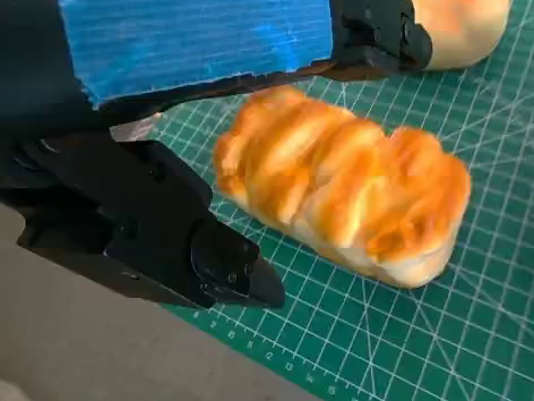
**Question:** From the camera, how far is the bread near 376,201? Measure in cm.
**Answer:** Looks like 16.6 centimetres.

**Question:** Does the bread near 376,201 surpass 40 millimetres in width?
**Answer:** Yes.

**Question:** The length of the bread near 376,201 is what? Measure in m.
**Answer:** I'd put the bread near 376,201 at 0.109 metres.

